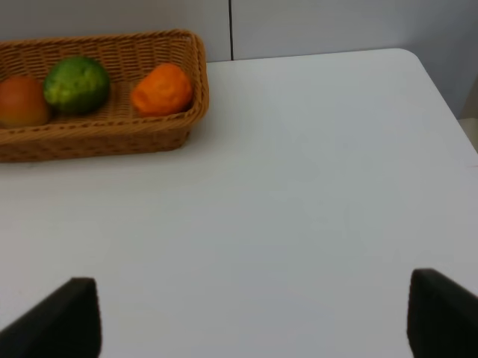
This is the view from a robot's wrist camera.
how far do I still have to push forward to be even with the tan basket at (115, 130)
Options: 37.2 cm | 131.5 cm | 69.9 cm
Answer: 37.2 cm
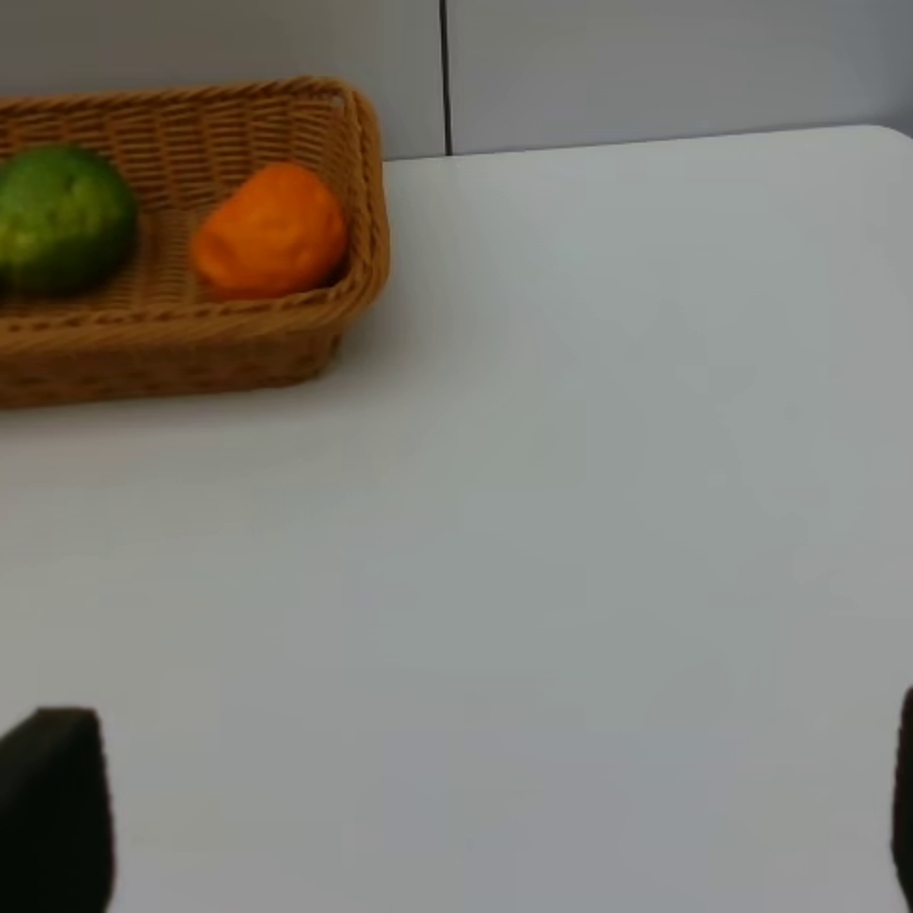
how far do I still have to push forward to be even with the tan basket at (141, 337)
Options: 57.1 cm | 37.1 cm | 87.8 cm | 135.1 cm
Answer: 37.1 cm
